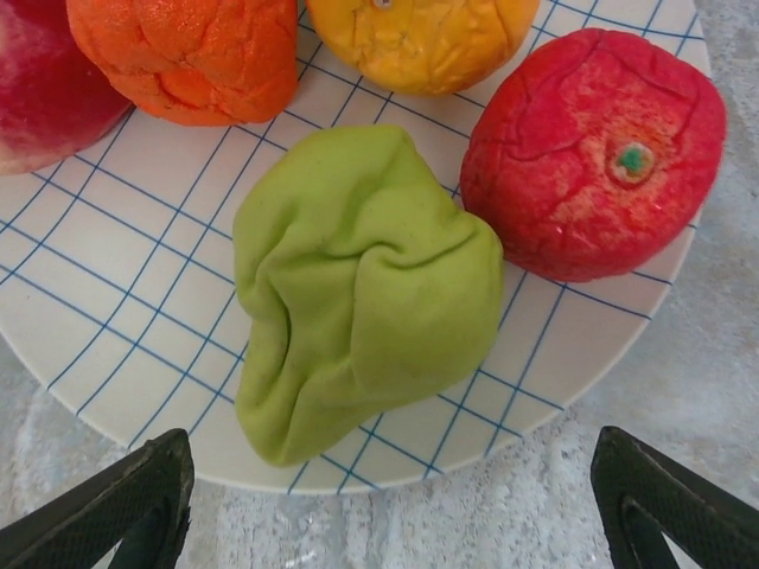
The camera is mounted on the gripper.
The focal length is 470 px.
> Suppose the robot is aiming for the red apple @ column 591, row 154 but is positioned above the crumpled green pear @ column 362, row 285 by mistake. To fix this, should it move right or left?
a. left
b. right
b
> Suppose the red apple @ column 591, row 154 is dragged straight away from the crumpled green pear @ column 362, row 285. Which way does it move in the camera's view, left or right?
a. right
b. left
a
